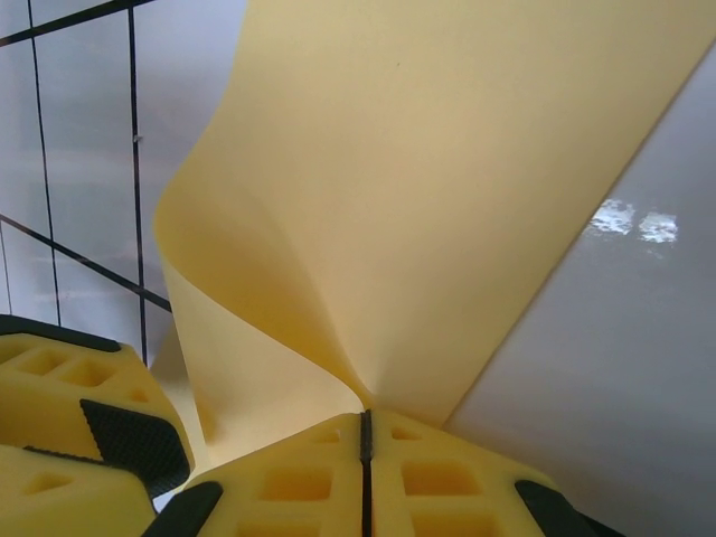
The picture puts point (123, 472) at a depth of 8 cm.
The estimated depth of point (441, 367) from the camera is 9 cm.
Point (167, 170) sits 14 cm from the camera.
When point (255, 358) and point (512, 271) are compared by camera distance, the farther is point (255, 358).
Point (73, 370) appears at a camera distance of 10 cm.
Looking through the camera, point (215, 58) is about 12 cm away.
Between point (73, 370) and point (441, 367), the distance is 9 cm.
